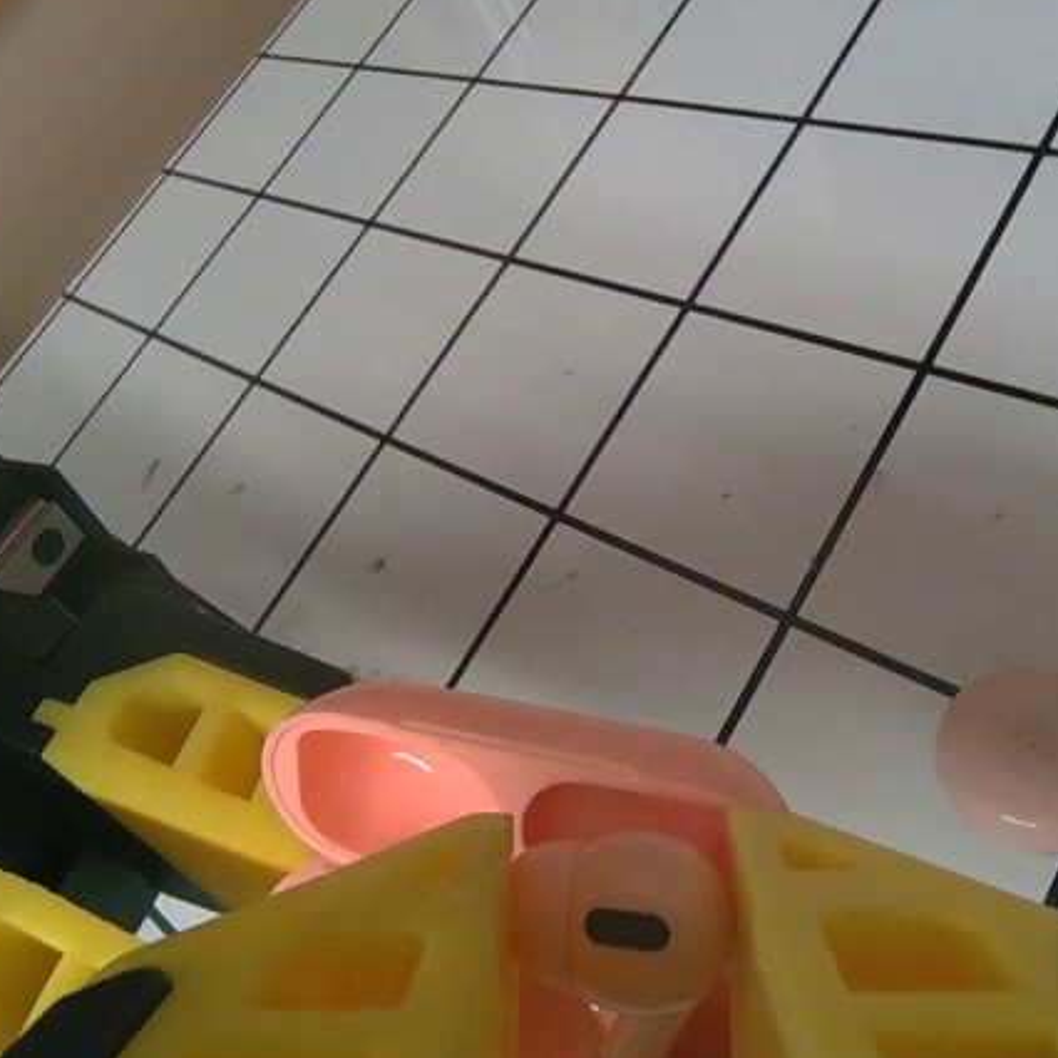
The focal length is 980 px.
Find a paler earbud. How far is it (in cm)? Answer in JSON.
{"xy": [624, 915], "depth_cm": 7.8}
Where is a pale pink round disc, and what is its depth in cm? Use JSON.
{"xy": [1036, 748], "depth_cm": 25.0}
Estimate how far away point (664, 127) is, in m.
0.446
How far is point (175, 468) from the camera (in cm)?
47.3
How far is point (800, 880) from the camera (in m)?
0.074
